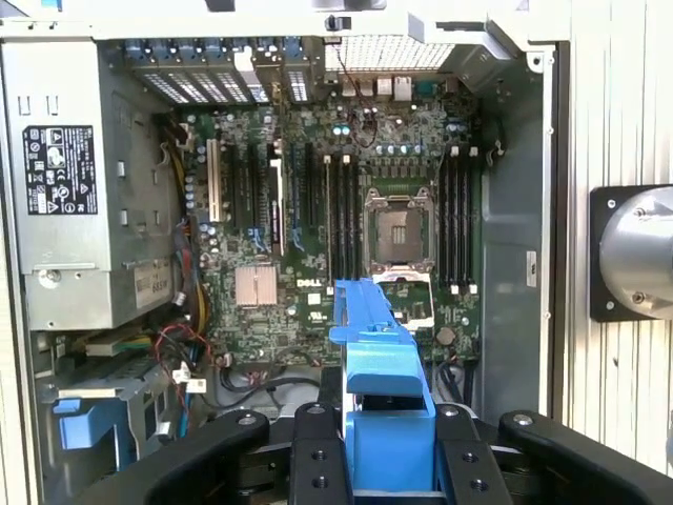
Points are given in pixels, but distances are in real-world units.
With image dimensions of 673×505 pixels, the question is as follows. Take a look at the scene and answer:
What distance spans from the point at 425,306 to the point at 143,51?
1.198 feet

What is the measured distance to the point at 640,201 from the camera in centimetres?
47.0

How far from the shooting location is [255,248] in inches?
18.14

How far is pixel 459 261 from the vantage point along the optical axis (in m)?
0.467

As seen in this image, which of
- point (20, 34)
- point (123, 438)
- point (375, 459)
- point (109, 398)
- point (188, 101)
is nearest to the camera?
point (375, 459)

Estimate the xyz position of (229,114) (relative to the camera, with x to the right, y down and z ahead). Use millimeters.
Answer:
(-115, -156, 450)

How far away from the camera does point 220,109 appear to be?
44.9 centimetres

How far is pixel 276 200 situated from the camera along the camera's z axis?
1.266 feet

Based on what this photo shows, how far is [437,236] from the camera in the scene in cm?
46.5

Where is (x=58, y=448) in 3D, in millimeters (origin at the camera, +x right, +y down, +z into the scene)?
(-229, 157, 339)

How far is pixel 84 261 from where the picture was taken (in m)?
0.309

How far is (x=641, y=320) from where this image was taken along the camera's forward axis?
501 millimetres

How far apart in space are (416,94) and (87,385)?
1.367ft

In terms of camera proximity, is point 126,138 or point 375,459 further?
point 126,138

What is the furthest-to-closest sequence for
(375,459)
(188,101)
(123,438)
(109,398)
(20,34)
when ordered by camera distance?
(188,101) > (123,438) > (109,398) > (20,34) > (375,459)

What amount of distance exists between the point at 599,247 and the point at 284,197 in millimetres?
380

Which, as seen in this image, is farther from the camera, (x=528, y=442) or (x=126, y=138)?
(x=126, y=138)

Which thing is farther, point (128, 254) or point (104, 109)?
point (128, 254)

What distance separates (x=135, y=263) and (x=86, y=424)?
132 mm

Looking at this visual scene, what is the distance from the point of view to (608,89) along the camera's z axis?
0.481 meters

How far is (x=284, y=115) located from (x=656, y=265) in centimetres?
41.1

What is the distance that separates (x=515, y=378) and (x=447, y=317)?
10.9 cm

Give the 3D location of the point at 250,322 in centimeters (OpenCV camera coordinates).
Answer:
(-9.6, 7.2, 46.9)
